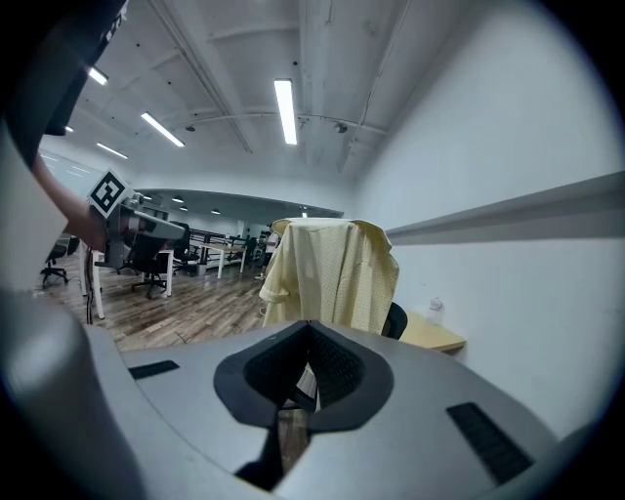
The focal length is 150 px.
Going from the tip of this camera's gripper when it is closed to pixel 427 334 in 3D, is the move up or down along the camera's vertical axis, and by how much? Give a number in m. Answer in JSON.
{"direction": "down", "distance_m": 0.452}

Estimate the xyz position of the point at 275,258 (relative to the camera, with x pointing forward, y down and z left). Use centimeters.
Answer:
(52.5, 3.3, 13.3)

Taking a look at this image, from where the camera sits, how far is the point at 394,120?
1.550 m

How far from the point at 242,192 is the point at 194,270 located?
7.618ft

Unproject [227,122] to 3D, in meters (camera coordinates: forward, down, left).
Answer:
(2.360, -2.762, 1.865)

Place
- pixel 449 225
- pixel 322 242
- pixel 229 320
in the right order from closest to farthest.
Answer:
pixel 322 242 < pixel 449 225 < pixel 229 320

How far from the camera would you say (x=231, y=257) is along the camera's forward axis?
16.660 feet

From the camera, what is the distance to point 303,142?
2.813 m

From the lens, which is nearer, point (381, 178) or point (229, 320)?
point (229, 320)

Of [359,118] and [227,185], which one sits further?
[227,185]

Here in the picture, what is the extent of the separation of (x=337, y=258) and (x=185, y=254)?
13.220 feet

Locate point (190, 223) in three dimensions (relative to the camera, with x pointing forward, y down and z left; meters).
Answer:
(4.819, -1.028, 4.795)

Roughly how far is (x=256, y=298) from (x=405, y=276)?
250.9cm

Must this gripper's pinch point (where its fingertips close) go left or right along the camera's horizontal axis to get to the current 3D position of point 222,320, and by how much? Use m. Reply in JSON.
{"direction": "left", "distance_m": 1.172}

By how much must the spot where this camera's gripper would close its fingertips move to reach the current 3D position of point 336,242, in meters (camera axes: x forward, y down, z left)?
(0.231, -0.068, -0.062)

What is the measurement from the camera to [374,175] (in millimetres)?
2268

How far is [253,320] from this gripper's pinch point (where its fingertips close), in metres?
2.162

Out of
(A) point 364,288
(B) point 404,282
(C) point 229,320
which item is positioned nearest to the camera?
(A) point 364,288

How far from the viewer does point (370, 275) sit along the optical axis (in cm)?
31.3

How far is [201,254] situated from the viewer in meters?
3.435

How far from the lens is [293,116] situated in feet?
5.329

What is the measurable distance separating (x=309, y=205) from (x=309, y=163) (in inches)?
45.10

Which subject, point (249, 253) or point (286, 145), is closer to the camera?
point (286, 145)

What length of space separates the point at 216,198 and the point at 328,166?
418.7 centimetres

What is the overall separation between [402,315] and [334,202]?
11.474 ft

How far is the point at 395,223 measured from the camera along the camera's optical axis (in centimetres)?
151.6

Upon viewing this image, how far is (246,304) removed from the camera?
7.606 feet
